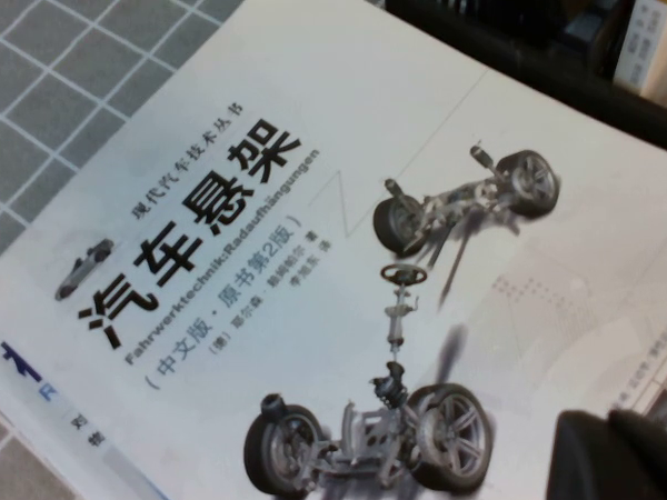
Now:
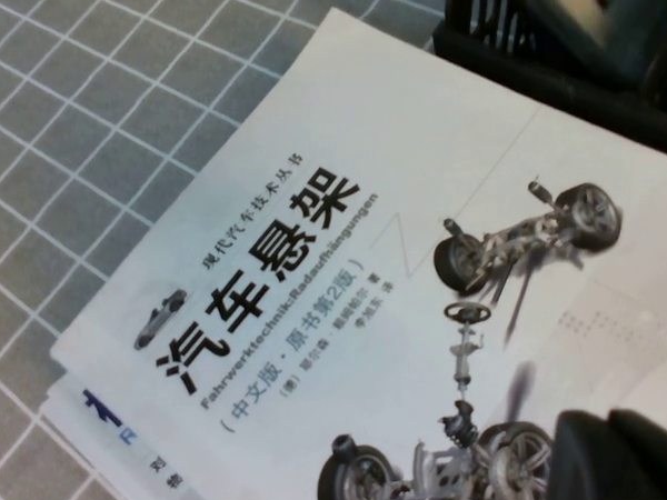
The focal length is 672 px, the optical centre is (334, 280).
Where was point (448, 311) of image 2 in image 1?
[385, 272]
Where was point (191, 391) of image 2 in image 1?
[115, 346]
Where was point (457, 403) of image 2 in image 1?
[389, 365]
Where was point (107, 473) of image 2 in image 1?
[26, 431]
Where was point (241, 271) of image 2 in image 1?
[174, 223]
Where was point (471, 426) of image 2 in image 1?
[402, 387]
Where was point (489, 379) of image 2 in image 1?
[422, 341]
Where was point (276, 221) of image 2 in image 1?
[212, 172]
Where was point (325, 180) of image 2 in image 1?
[265, 133]
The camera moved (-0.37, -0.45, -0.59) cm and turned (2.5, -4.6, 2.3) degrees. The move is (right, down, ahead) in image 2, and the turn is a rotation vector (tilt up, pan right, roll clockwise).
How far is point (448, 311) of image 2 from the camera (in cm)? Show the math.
Same point in image 1: (385, 272)
Lens distortion: small
Corrected for the turn = (385, 272) rotated by (-2.5, 4.6, -2.3) degrees = (440, 298)
Shift in y = 298 − 311 = -13 px
Pixels from centre = 298 − 280 = 18 px
Depth = (focal length × move down − pixels from centre × move ahead) ÷ shift = (672 × (-0.45) − 18 × (-0.59)) ÷ (-13) = (-302.4 − (-10.62)) ÷ (-13) = -291.78 ÷ (-13) = 22.4 cm
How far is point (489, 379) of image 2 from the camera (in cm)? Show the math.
Same point in image 1: (422, 341)
Lens distortion: small
Corrected for the turn = (422, 341) rotated by (-2.5, 4.6, -2.3) degrees = (481, 367)
Shift in y = 367 − 379 = -12 px
Pixels from centre = 367 − 280 = 87 px
Depth = (focal length × move down − pixels from centre × move ahead) ÷ shift = (672 × (-0.45) − 87 × (-0.59)) ÷ (-12) = (-302.4 − (-51.33)) ÷ (-12) = -251.07 ÷ (-12) = 20.9 cm
